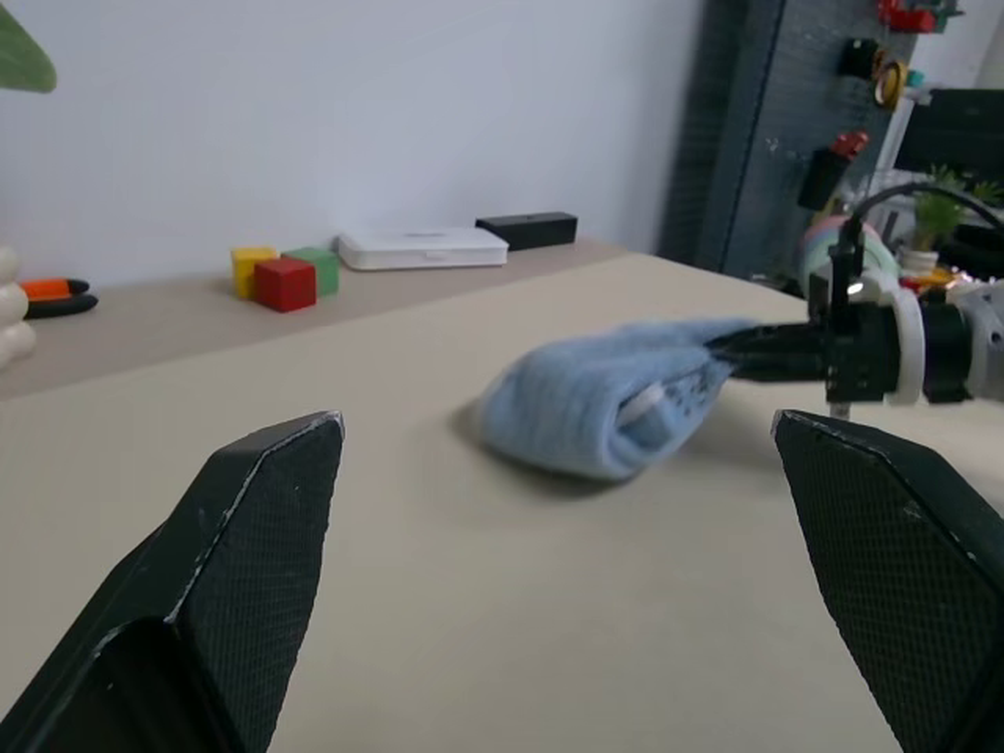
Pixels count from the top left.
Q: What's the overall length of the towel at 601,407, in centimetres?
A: 14.0 centimetres.
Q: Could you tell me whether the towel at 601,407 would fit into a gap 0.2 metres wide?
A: Yes.
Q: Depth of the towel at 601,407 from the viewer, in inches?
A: 11.9 inches.
